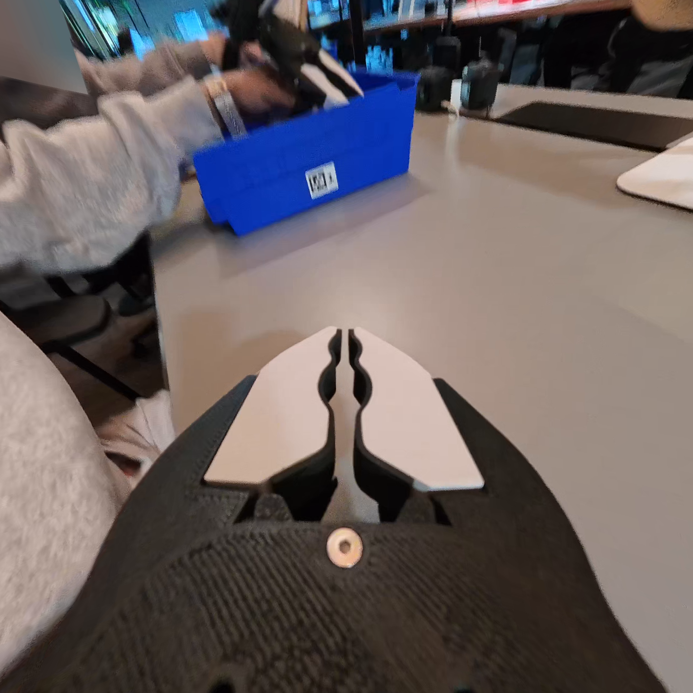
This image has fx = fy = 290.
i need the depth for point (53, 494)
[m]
Around 0.188 m.
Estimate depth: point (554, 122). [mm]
Its depth is about 443 mm.
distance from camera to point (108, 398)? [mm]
Estimated at 1201 mm.
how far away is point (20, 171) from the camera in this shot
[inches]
It's 11.0 in away.
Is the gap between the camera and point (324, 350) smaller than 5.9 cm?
no
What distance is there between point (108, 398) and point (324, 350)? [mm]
Looks like 1480 mm.
